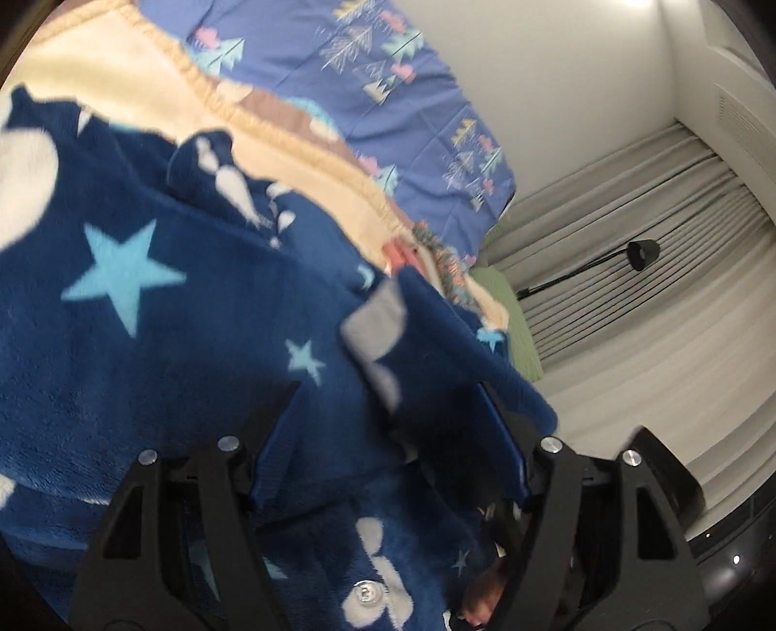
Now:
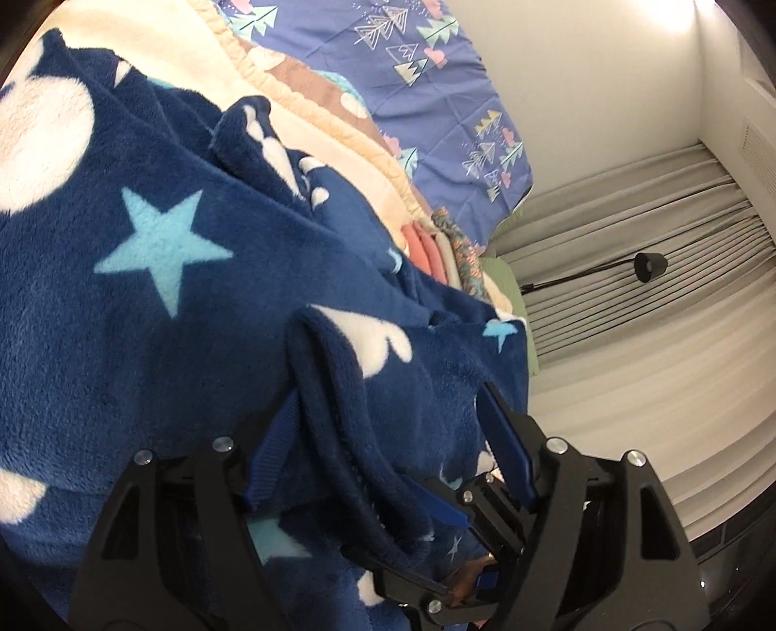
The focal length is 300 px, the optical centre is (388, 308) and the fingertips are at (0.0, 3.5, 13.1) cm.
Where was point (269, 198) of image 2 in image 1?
[222, 224]
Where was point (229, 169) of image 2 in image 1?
[184, 199]
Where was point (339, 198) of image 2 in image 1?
[306, 220]
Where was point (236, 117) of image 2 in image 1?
[188, 151]
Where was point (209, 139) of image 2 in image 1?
[165, 174]
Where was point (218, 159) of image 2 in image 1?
[173, 191]
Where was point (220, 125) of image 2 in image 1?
[173, 160]
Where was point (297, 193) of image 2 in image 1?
[251, 217]
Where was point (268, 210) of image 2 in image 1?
[219, 235]
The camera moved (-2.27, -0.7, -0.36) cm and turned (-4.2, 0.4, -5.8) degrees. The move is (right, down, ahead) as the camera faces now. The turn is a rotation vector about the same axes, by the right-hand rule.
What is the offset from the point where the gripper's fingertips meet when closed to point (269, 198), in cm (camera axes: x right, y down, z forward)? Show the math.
Same point in image 1: (222, 224)
Lens distortion: too large to triangulate
Depth ≈ 13.0 cm
Right of the camera ≈ -5.7 cm
Down from the camera ≈ -5.3 cm
From the fingertips = (right, down, depth) - fingertips = (-5.7, -5.3, 13.0) - (0.0, 3.5, 13.1) = (-5.7, -8.8, -0.1) cm
Would the fingertips close on that exact spot? no
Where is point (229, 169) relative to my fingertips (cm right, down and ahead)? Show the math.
Same point in image 1: (184, 199)
Lens distortion: too large to triangulate
Depth ≈ 12.0 cm
Right of the camera ≈ -7.8 cm
Down from the camera ≈ -6.8 cm
From the fingertips = (right, down, depth) - fingertips = (-7.8, -6.8, 12.0) - (0.0, 3.5, 13.1) = (-7.8, -10.3, -1.1) cm
Would the fingertips close on that exact spot? no
